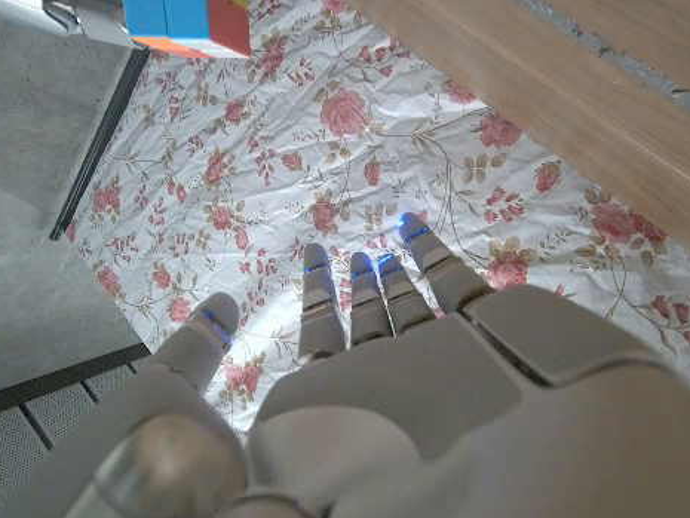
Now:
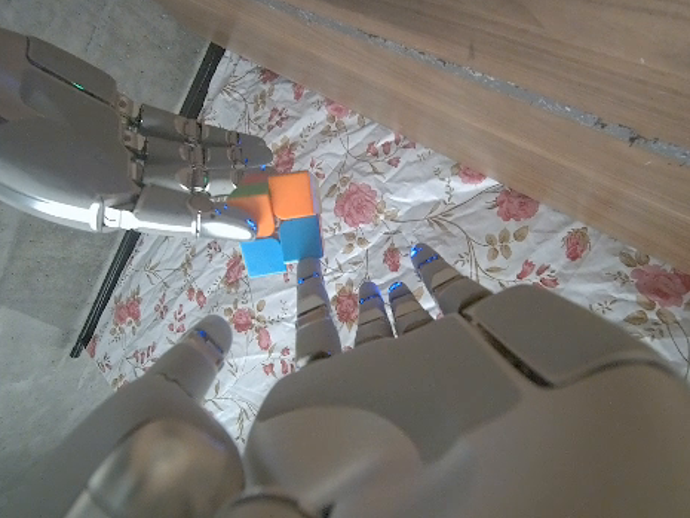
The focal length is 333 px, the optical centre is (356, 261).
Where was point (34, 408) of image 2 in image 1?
[16, 284]
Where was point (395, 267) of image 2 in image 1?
[374, 182]
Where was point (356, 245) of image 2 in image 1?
[339, 155]
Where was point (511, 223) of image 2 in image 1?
[491, 148]
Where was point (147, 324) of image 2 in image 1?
[127, 214]
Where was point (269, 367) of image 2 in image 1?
[245, 265]
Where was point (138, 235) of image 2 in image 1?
[117, 121]
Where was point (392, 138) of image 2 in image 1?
[387, 44]
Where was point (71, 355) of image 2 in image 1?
[51, 237]
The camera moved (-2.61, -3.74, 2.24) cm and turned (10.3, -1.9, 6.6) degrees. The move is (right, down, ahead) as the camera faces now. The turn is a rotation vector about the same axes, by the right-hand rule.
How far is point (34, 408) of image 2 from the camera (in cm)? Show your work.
In image 1: (16, 284)
Lens distortion: small, but non-square pixels can throw off triangulation
Depth by eye ≈ 101.2 cm
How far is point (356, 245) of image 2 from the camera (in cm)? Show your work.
In image 1: (339, 155)
Lens distortion: small, but non-square pixels can throw off triangulation
Depth by eye ≈ 62.3 cm
